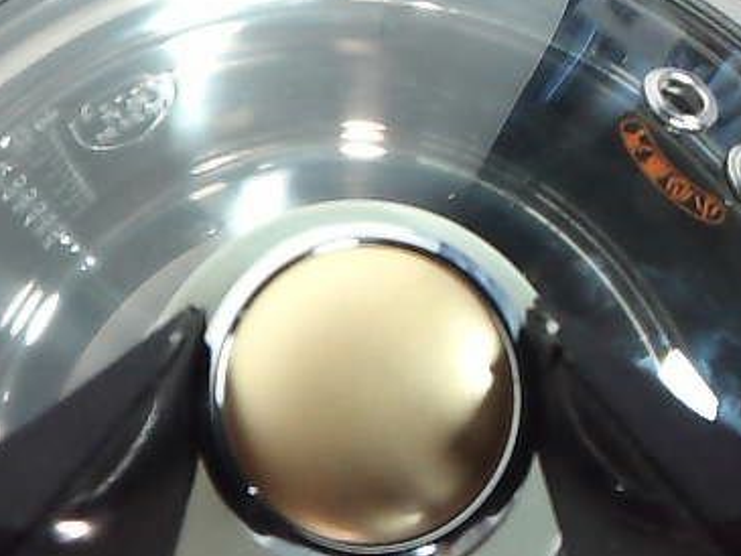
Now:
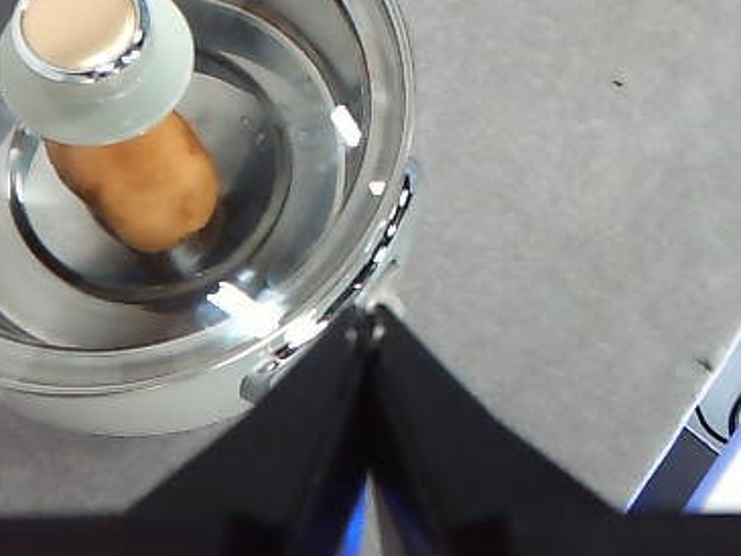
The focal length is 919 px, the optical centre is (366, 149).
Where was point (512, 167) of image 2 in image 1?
out of view
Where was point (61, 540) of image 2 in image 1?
on the gripper
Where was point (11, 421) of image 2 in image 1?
out of view
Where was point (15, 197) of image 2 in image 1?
hidden
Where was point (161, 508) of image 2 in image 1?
on the gripper
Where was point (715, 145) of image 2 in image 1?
out of view
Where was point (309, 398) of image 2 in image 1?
on the gripper
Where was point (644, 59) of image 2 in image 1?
out of view
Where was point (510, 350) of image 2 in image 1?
out of view
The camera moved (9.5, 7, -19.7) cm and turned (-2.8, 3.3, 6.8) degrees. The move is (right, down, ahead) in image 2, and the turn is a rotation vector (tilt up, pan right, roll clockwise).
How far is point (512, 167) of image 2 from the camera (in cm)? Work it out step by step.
Match in image 1: out of view, so can't triangulate
Estimated depth: about 51.8 cm
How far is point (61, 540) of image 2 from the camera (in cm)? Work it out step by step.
Match in image 1: it moves with the camera, so can't triangulate
Estimated depth: about 5.5 cm
